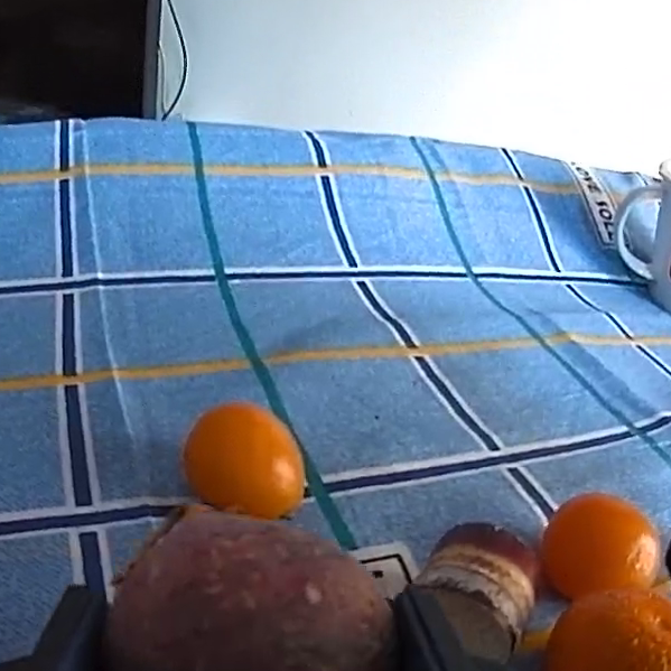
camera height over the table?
15.2 cm
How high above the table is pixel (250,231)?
1.6 cm
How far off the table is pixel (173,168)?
4.2 cm
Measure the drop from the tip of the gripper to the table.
4.6 cm
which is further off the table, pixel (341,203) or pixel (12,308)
pixel (341,203)
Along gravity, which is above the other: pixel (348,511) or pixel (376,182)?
pixel (376,182)
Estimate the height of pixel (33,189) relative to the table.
3.6 cm
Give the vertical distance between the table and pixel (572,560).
1.7 cm
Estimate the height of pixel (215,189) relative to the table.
3.2 cm
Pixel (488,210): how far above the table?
2.9 cm
